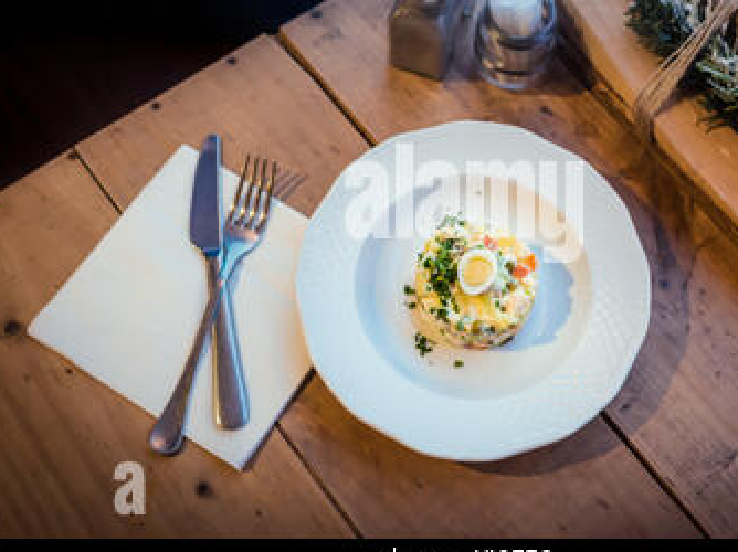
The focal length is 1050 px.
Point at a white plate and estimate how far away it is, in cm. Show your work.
Location: (491, 378)
Edge pixels: (301, 259), (646, 330)
Apparent span = sqrt((646 - 301)**2 + (330 - 259)**2) = 352 px
Actual span ~ 23.5 cm
Distance from the camera = focal length * actual span / apparent span = 1050 * 23.5 / 352 = 70.1 cm
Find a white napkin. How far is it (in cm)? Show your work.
Location: (169, 305)
Edge pixels: (96, 248), (292, 394)
Apparent span = sqrt((292 - 96)**2 + (394 - 248)**2) = 244 px
Actual span ~ 16.5 cm
Distance from the camera = focal length * actual span / apparent span = 1050 * 16.5 / 244 = 71.0 cm
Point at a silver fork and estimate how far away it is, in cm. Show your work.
Location: (233, 252)
Edge pixels: (160, 451), (268, 160)
Apparent span = sqrt((268 - 160)**2 + (451 - 160)**2) = 310 px
Actual span ~ 21.8 cm
Distance from the camera = focal length * actual span / apparent span = 1050 * 21.8 / 310 = 73.8 cm
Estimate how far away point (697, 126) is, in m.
0.743
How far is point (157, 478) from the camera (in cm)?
67.1
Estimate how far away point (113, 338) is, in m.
0.698
